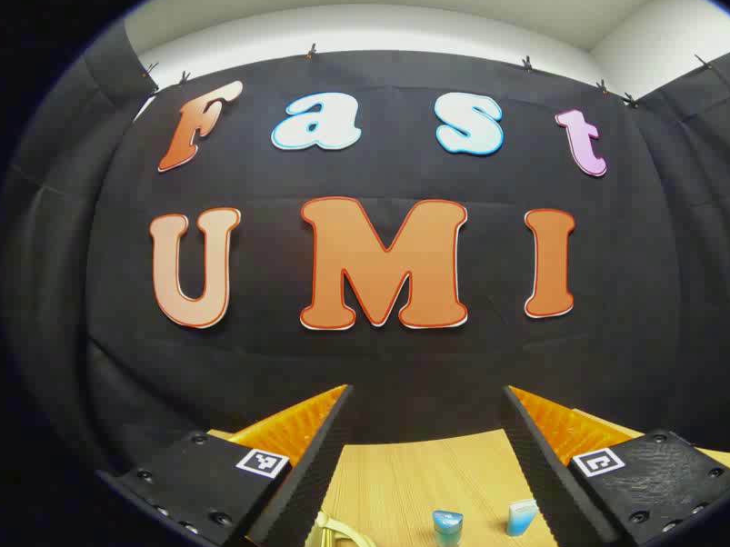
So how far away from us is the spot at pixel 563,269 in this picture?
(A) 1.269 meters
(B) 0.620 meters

B

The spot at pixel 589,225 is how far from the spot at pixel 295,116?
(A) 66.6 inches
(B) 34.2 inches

B

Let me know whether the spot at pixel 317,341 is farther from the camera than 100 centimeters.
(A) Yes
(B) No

B

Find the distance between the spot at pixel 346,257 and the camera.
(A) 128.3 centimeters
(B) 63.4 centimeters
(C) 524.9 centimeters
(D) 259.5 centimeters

B

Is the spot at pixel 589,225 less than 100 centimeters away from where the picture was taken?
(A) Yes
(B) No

A

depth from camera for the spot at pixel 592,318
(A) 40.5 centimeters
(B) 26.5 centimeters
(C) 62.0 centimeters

C

